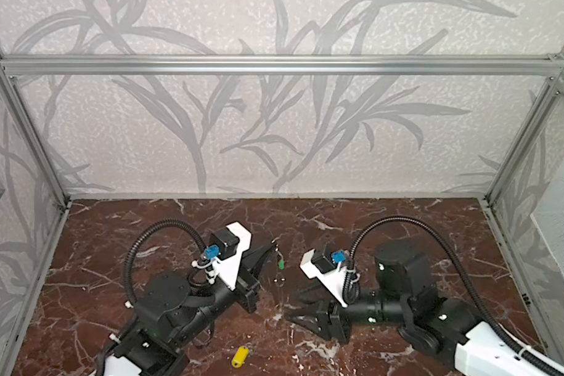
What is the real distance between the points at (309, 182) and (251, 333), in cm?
47.6
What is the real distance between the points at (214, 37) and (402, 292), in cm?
65.1
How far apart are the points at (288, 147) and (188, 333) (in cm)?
67.5
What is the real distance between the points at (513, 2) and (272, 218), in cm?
69.0
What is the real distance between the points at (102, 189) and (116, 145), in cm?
16.9
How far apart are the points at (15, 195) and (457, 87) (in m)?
1.059
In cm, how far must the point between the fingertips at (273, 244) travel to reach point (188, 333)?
18.7
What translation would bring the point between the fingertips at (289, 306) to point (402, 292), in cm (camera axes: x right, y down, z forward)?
14.5, -3.8, -12.2
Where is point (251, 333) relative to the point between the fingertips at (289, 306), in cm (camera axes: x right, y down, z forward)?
-6.6, 9.6, 24.2
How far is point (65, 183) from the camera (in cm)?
123.0
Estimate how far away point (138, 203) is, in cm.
122.6
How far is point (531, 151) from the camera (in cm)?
112.2
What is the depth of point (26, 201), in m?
1.111
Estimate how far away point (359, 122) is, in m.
1.106
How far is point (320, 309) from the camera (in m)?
0.663
